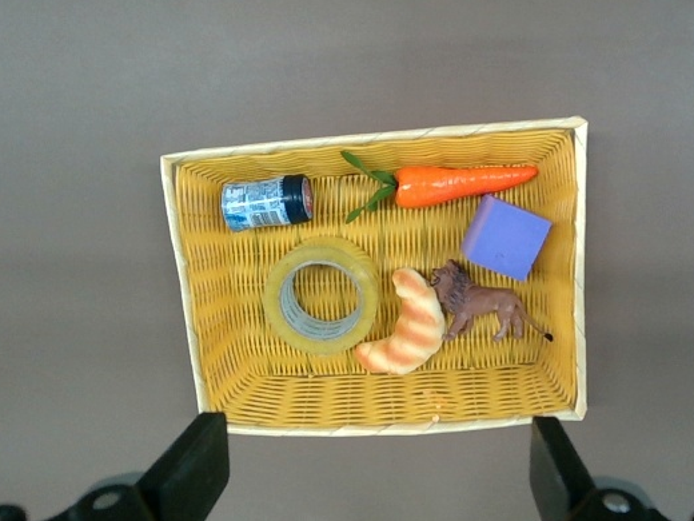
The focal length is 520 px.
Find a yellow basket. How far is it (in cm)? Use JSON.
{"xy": [274, 390], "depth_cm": 55.2}
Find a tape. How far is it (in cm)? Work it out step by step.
Location: (310, 334)
Endpoints: (263, 295), (378, 295)
Apparent span = 378 - 263 = 115 px
Physical span ≈ 11.2 cm
Distance = focal length × physical span / apparent span = 520 × 11.2 / 115 = 50.6 cm
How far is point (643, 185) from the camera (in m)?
0.528
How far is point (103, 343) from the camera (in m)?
0.567
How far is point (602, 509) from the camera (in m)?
0.102
